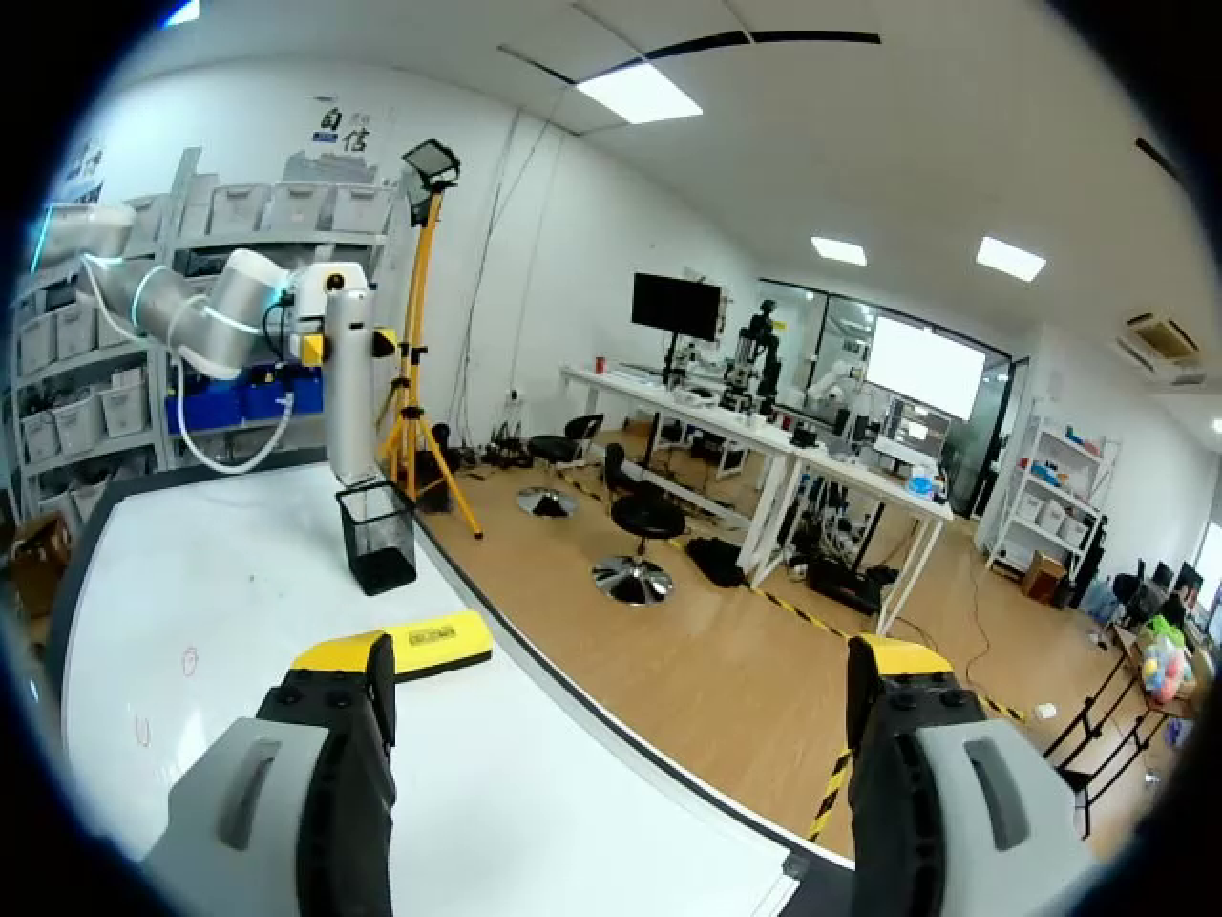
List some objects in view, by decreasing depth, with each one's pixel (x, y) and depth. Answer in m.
- black monitor: [682, 306]; 2.384 m
- black stool: [568, 447]; 2.214 m
- yellow tripod: [396, 451]; 1.881 m
- white table: [772, 442]; 1.729 m
- black stool: [644, 512]; 1.653 m
- white projection screen: [942, 373]; 1.448 m
- gray storage bin: [363, 209]; 1.266 m
- black mesh pen holder: [377, 518]; 0.352 m

